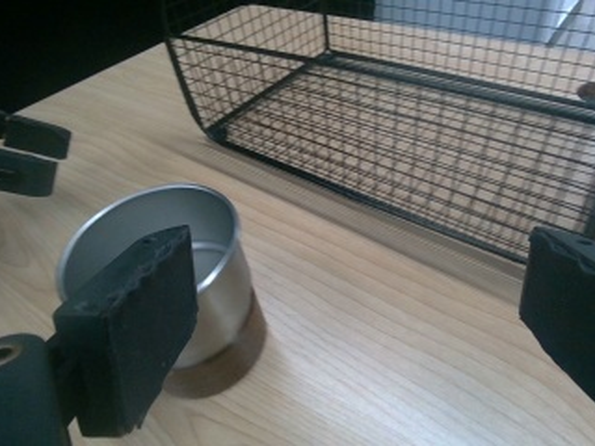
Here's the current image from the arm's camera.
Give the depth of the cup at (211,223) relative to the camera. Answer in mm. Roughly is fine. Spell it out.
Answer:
two hundred twelve millimetres
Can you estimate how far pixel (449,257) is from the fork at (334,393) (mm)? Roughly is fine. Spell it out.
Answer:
no fork in this image
